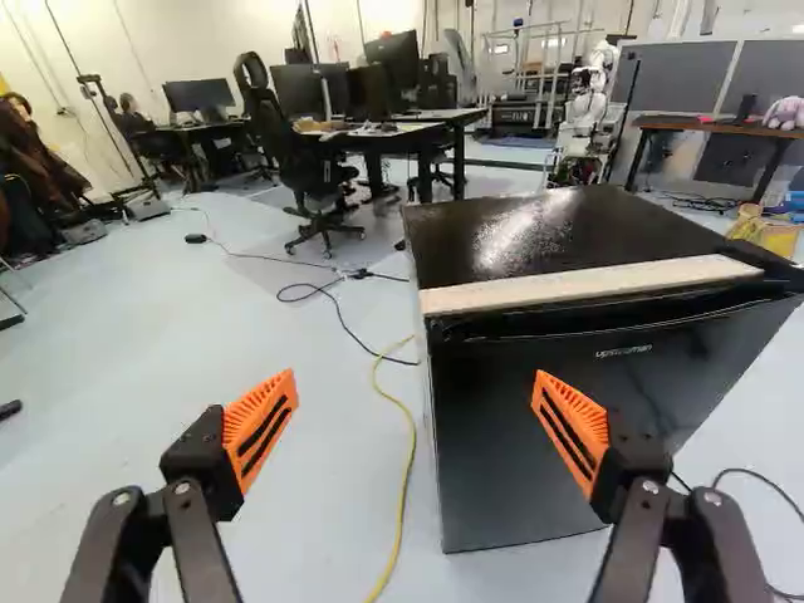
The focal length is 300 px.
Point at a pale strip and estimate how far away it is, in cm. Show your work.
Location: (589, 283)
Endpoints: (419, 304), (746, 265)
Span in the image = √((746 - 419)² + (304 - 265)²) = 329 px
True span ≈ 42.1 cm
Distance = focal length × true span / span in the image = 300 × 42.1 / 329 = 38.4 cm
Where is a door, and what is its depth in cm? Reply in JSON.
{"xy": [528, 429], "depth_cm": 45.2}
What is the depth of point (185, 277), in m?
2.228
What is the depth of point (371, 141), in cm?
159.5
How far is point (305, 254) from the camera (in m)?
2.354
